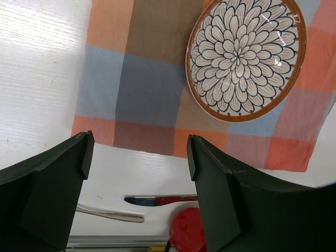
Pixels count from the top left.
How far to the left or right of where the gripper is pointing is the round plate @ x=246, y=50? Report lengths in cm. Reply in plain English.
Around 16.3 centimetres right.

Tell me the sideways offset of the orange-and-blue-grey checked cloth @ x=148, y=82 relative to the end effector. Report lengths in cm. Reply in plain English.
About 0.5 centimetres right, I think.

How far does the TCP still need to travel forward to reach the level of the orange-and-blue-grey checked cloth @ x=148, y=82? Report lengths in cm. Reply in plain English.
The orange-and-blue-grey checked cloth @ x=148, y=82 is 17.6 centimetres ahead.

